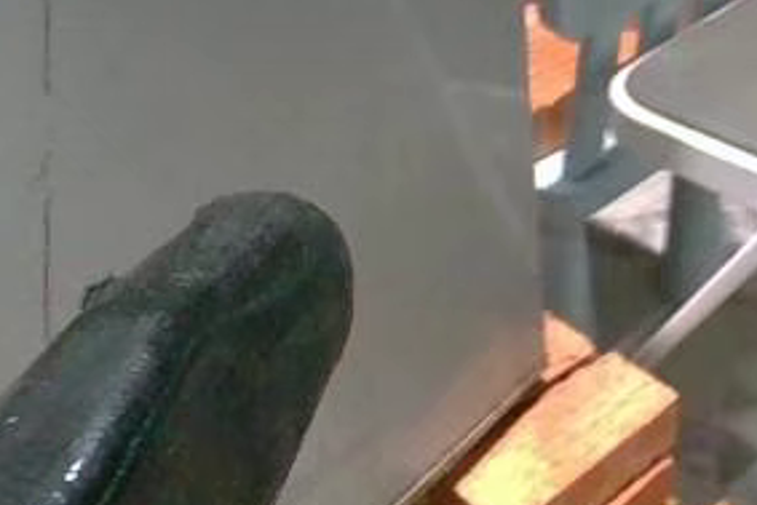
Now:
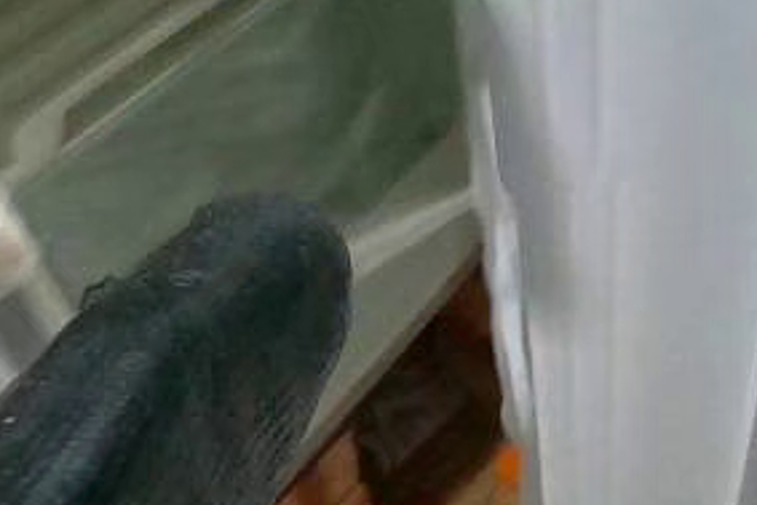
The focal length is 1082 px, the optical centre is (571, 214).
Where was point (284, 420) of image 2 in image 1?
on the gripper
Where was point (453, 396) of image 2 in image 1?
out of view
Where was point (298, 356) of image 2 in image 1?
on the gripper
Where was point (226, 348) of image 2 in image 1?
on the gripper
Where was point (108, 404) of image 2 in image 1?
on the gripper
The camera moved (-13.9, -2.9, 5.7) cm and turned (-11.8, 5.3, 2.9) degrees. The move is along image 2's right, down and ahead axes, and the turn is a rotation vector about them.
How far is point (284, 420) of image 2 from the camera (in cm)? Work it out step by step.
In image 1: it moves with the camera, so can't triangulate
Depth by eye ≈ 8.9 cm
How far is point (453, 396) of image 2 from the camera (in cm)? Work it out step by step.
In image 1: out of view, so can't triangulate
Depth by eye ≈ 93.5 cm
